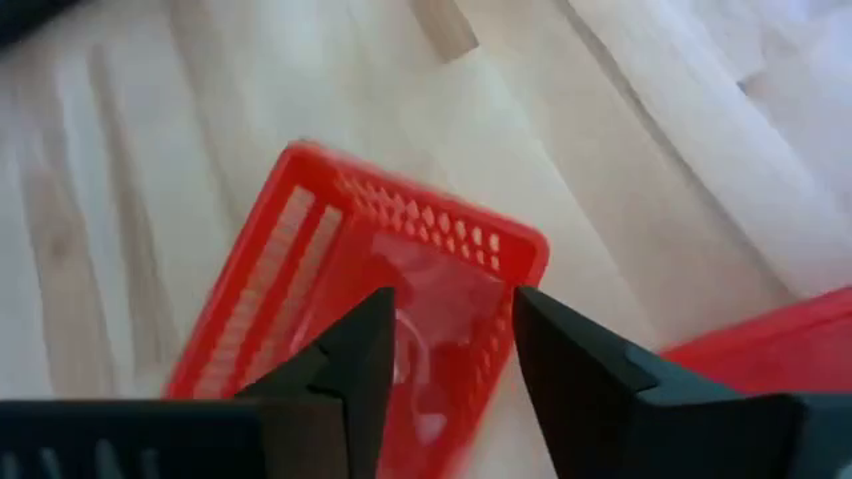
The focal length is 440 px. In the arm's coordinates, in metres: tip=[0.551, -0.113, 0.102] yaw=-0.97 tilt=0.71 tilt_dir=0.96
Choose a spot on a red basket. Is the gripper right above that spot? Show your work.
Red basket: at (350, 232)
Spot straight below the gripper: (506, 340)
Error right in the picture ~ -0.078 m
Error up in the picture ~ 0.057 m
Picture right, in the arm's axes = (cos(yaw), sin(yaw)) = (cos(-0.97), sin(-0.97)) = (0.565, -0.825)
Picture up, in the arm's axes = (-sin(yaw), cos(yaw)) = (0.825, 0.565)
Move = error right * picture right + error up * picture up = -0.078 * (0.565, -0.825) + 0.057 * (0.825, 0.565) = (0.003, 0.097) m
Target = tip + move = (0.551, -0.113) + (0.003, 0.097) = (0.554, -0.016) m
Distance to move = sqrt(0.003**2 + 0.097**2) = 0.097 m
Lined up (within 0.02 m)? 0.097 >= 0.02, so no
